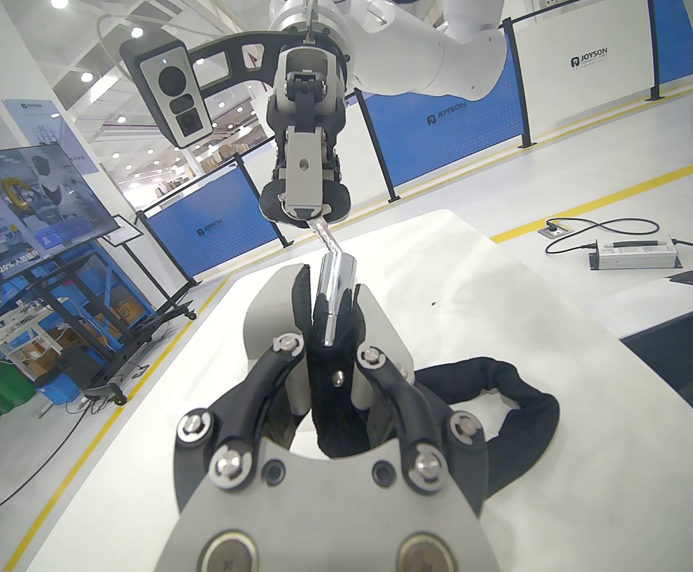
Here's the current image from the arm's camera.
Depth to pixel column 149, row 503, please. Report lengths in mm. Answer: Maybe 242 mm.
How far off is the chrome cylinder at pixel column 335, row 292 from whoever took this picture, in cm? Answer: Roughly 11.8 cm from the viewpoint.
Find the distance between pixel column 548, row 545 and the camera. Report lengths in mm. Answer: Depth: 126 mm.
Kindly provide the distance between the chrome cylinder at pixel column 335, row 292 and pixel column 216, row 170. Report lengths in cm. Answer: Just about 347.7 cm.
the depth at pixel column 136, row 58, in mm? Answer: Pixel column 136, row 58 sits about 137 mm away.
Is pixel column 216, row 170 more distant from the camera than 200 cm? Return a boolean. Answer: true
